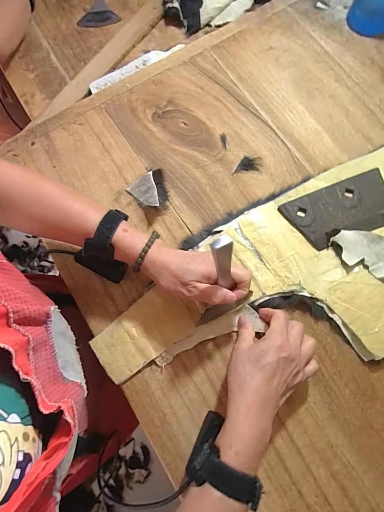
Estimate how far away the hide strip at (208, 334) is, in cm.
38.0
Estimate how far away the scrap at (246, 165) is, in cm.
44.6
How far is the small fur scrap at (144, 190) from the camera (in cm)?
43.4
